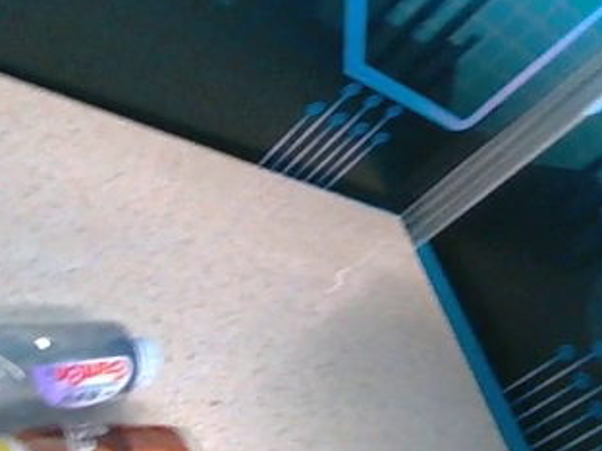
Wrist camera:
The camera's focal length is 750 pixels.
Q1. camera to the surface at <446, 399> distance pls
Report lengths in centimeters. Tell me briefly.
A1. 78.5 centimeters from the camera.

Q2. What depth would a depth sensor at the camera report for the surface at <29, 174>? Report lengths in centimeters. Tell me briefly.
A2. Roughly 57.8 centimeters.

Q3. How far into the scene is the surface at <350, 305>, counting from the camera? Report lengths in centimeters. Tell me briefly.
A3. Close to 76.9 centimeters.

